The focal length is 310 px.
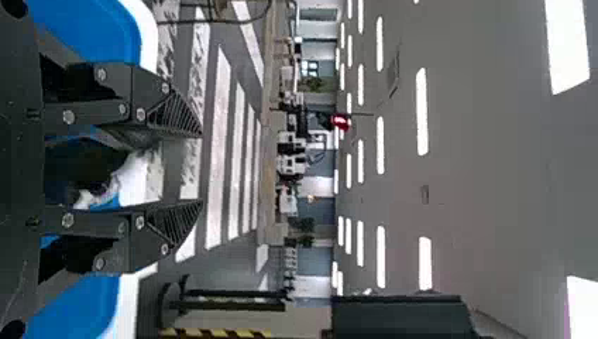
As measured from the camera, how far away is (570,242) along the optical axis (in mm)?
1900

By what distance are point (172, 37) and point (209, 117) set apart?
3.175 ft

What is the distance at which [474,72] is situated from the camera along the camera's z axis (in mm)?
3010

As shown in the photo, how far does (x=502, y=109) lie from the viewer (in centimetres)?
256.9

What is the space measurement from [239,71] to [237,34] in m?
0.51

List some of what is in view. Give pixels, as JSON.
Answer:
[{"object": "dark package", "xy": [90, 168]}]

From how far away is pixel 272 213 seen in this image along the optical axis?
6527 mm

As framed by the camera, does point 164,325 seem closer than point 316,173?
Yes

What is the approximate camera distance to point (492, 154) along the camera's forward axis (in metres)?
2.70

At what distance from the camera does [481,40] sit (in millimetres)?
2896

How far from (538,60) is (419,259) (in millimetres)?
2952

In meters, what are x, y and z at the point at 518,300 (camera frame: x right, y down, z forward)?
(1.684, 1.020, 2.330)

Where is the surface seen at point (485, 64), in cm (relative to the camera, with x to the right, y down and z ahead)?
(173.3, -96.5, 282.1)

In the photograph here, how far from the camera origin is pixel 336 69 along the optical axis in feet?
35.22

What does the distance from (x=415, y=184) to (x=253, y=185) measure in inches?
108.81

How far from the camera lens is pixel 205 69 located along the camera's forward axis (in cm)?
297.3

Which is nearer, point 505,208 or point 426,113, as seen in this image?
point 505,208

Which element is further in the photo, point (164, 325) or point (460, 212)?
point (460, 212)
